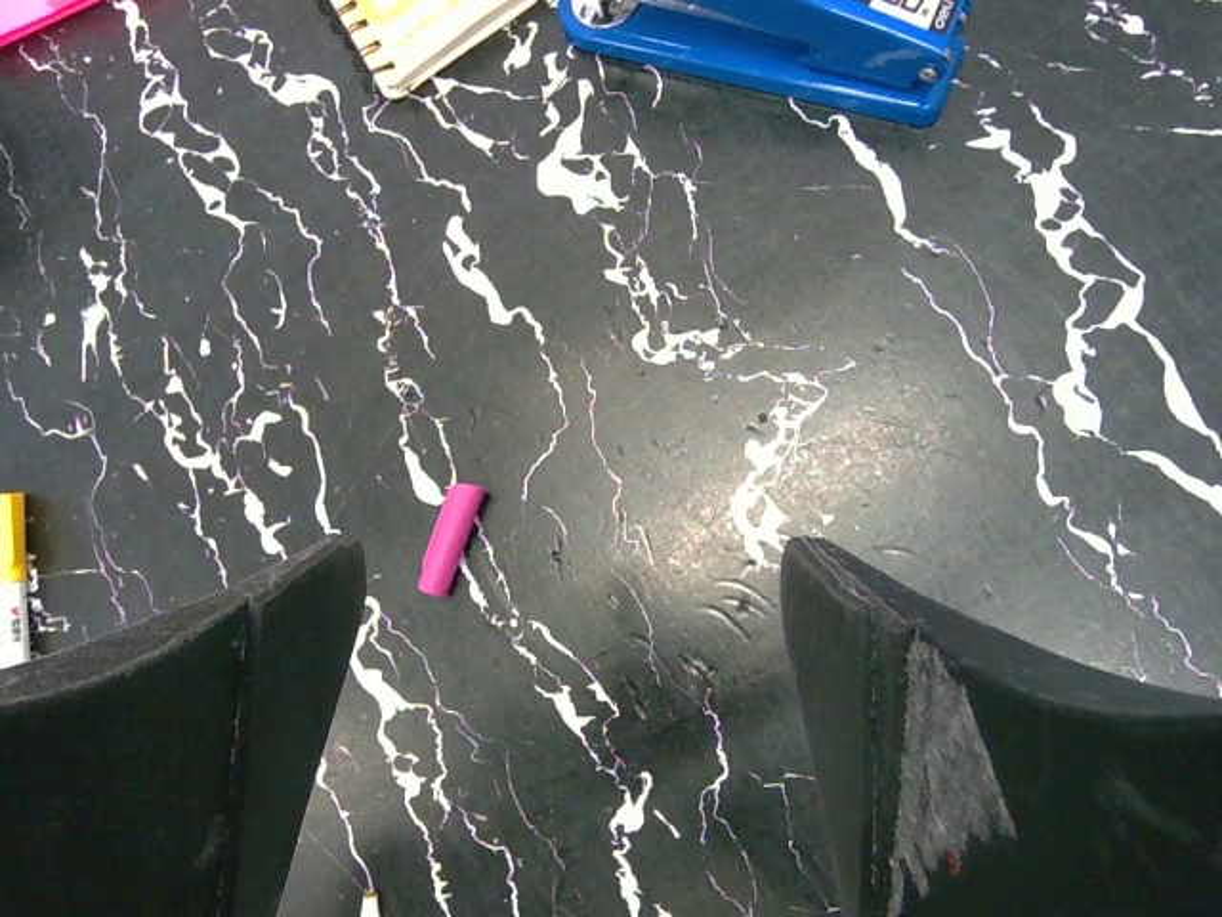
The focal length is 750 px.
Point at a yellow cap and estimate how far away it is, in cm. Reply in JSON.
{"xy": [14, 558], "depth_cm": 31.5}
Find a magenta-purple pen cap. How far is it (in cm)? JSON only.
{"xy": [464, 497], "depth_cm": 26.8}
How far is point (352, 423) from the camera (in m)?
0.296
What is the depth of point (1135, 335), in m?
0.233
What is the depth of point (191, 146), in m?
0.339
